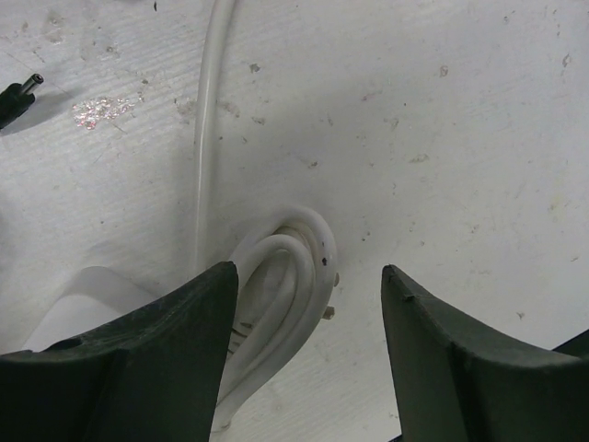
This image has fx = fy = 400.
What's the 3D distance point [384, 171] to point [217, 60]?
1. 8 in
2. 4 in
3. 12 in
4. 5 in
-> 2
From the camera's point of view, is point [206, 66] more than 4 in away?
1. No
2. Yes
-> 2
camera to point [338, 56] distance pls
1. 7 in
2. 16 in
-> 1
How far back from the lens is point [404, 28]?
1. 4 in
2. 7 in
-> 2
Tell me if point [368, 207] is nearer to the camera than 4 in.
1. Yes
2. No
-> 2
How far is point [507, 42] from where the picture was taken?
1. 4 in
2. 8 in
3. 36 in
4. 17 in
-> 2
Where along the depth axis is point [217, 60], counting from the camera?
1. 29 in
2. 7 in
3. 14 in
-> 2
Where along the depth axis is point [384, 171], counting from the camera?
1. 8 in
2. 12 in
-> 1
